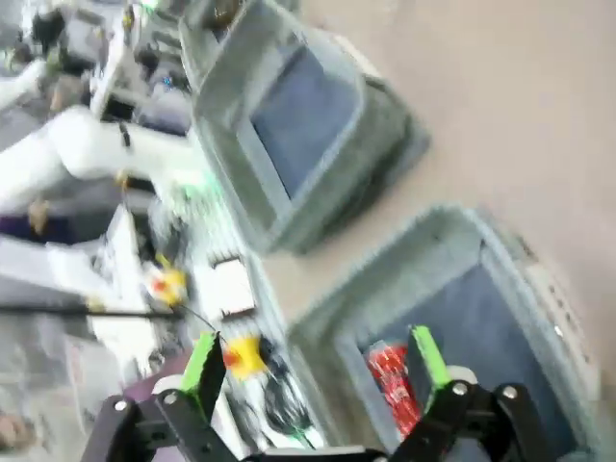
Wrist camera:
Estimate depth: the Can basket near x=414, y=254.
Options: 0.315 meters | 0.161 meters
0.315 meters
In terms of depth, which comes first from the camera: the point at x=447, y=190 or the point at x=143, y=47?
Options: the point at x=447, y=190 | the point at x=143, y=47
the point at x=447, y=190
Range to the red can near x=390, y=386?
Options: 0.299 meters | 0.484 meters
0.299 meters
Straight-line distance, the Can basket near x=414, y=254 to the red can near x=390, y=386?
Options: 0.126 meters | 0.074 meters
0.126 meters
